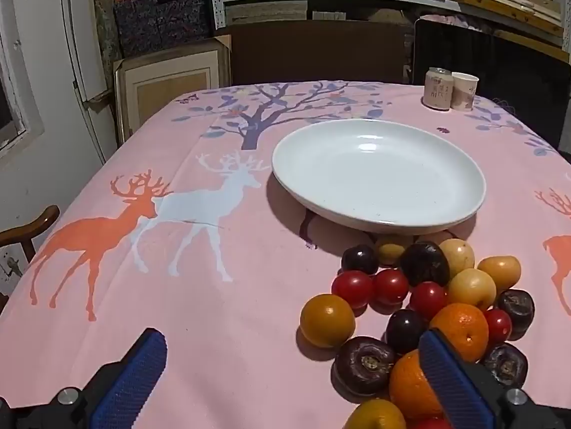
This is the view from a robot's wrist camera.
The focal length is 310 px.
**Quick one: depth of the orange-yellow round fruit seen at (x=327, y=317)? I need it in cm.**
20.0 centimeters.

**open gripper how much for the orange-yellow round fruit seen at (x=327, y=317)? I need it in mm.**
37 millimeters.

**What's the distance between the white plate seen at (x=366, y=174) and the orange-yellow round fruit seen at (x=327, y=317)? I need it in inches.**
9.0 inches.

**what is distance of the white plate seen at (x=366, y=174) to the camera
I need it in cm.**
36.9 centimeters.

